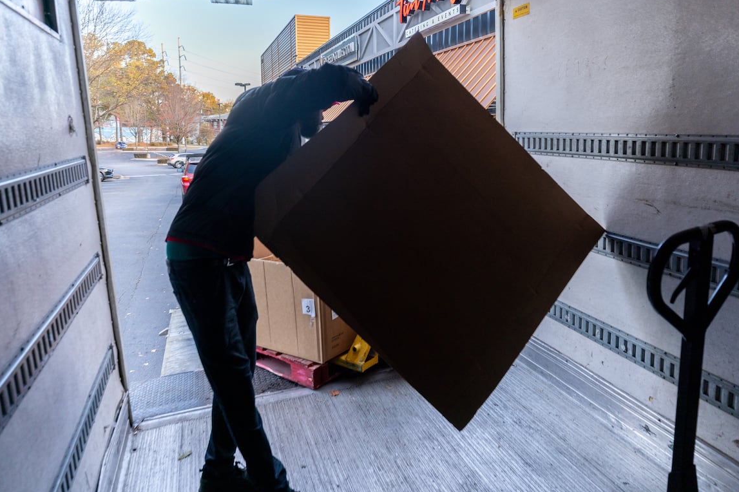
Question: Compute the depth of the man in black jacket at [228, 278] in camera coordinates. Use m.
Answer: 2.28

Question: does pixel [660, 76] exceed 4 m in distance from the camera
Answer: No

Question: What's the z-distance of the black hooded jacket at [255, 154] from the camera (m)?
Answer: 2.12

Question: Which is at less depth: the black pants at [228, 364] or pixel [466, 157]?
Answer: pixel [466, 157]

